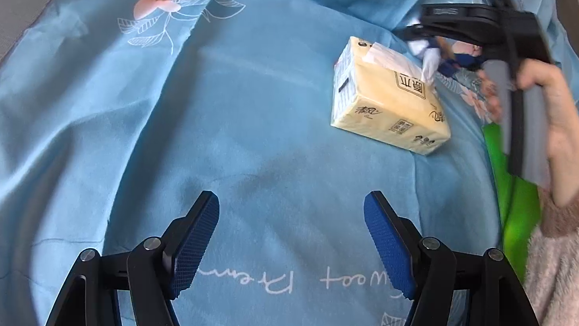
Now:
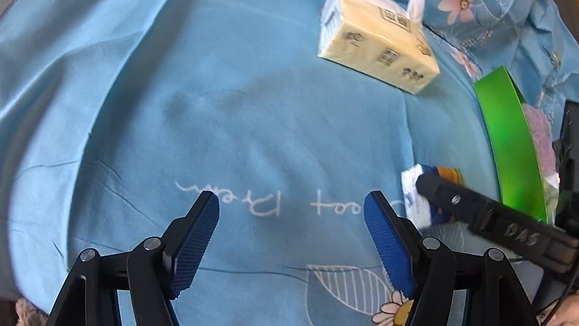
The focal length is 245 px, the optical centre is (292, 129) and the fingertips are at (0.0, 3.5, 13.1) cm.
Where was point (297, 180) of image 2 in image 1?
[308, 260]
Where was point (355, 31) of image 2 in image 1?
[370, 106]
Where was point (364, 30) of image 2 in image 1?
[378, 103]
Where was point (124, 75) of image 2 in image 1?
[135, 156]
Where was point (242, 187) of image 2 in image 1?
[258, 270]
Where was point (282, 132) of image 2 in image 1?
[295, 215]
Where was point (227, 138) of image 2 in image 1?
[242, 225]
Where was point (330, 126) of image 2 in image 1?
[341, 204]
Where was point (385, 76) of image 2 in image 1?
[398, 142]
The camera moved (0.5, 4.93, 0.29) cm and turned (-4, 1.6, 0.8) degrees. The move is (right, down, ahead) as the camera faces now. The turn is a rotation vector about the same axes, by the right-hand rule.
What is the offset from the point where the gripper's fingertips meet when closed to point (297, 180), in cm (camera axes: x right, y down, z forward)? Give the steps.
Match in image 1: (308, 260)
Lens distortion: too large to triangulate
Depth: about 16.3 cm
Right of the camera = (x - centre x) * depth / focal length = (297 - 292) * 16.3 / 245 = 0.3 cm
Down from the camera = (y - centre y) * depth / focal length = (180 - 129) * 16.3 / 245 = 3.4 cm
From the fingertips = (right, down, depth) - fingertips = (0.3, 3.4, 16.3) - (0.0, 3.5, 13.1) = (0.3, -0.1, 3.2) cm
Between the fingers? no
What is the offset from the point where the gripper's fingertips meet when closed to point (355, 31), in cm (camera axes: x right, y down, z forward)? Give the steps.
Match in image 1: (370, 106)
Lens distortion: too large to triangulate
Depth: about 19.1 cm
Right of the camera: about 5.3 cm
Down from the camera: about -8.3 cm
From the fingertips = (right, down, depth) - fingertips = (5.3, -8.3, 19.1) - (0.0, 3.5, 13.1) = (5.3, -11.8, 6.0) cm
Between the fingers? no
